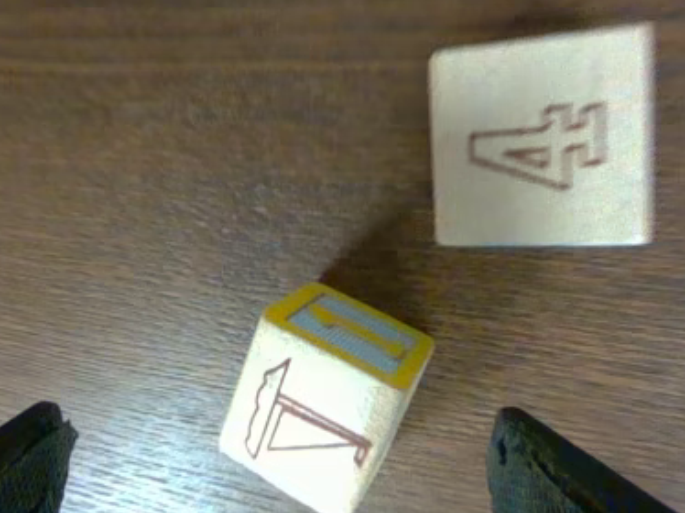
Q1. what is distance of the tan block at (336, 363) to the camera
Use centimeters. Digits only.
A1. 10.5

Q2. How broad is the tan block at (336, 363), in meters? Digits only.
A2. 0.030

